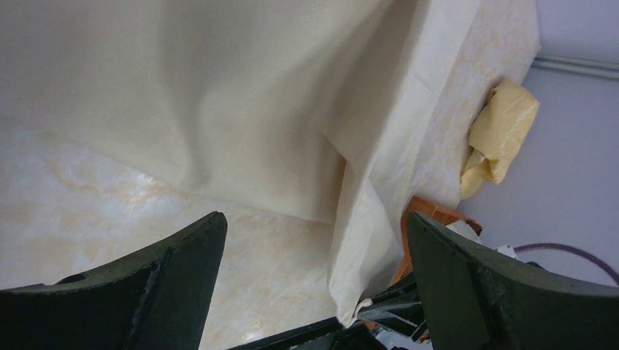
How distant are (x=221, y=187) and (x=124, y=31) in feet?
0.45

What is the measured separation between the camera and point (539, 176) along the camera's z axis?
790mm

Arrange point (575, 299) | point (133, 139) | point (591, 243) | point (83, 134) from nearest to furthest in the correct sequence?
point (575, 299), point (83, 134), point (133, 139), point (591, 243)

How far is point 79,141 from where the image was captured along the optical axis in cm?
19.2

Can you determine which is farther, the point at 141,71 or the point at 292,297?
the point at 292,297

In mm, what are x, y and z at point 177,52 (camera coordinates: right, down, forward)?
(-92, -82, 210)

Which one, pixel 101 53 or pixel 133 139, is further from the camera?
pixel 133 139

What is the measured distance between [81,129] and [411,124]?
405 mm

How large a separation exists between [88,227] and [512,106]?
2.390ft

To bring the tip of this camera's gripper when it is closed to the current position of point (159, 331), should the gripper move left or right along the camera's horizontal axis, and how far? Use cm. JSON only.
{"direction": "left", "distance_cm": 4.2}

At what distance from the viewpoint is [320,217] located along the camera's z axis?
0.41 m

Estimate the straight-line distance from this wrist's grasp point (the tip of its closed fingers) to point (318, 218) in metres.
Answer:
0.26

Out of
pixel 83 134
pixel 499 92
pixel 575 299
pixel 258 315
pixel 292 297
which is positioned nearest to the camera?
pixel 575 299

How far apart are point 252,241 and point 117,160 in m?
0.16

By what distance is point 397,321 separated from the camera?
40.0cm

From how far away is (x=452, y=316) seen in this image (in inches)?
3.84

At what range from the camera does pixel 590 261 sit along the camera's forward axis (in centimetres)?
70.7

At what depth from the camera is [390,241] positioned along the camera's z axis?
0.43 m

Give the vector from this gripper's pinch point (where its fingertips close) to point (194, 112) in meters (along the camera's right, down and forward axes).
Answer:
(-0.090, -0.066, 0.086)

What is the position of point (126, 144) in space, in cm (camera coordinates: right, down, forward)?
(-12.7, -2.1, 21.2)

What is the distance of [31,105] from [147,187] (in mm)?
85

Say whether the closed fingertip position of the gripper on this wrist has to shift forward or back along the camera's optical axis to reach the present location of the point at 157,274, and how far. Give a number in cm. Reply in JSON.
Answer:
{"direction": "back", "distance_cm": 6.5}

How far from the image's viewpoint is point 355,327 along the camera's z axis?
647 millimetres

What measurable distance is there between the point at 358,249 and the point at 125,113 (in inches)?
10.72

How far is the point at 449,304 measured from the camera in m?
0.10

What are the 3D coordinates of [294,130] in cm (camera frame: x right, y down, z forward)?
(-2.0, -4.5, 31.4)

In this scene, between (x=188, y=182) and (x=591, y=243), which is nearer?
(x=188, y=182)
